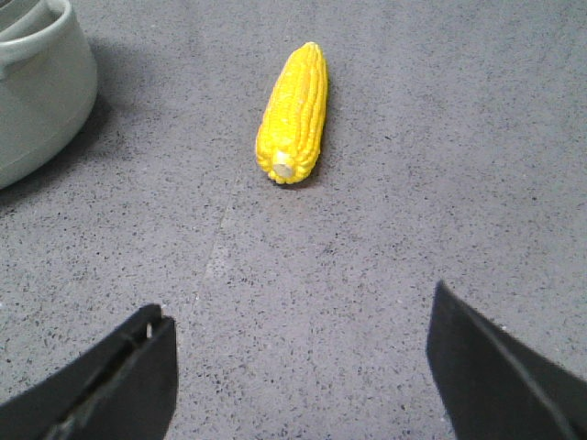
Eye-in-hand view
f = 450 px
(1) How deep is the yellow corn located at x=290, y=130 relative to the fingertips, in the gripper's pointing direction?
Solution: 0.243 metres
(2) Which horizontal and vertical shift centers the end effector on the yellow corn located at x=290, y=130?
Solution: left by 0.005 metres; up by 0.007 metres
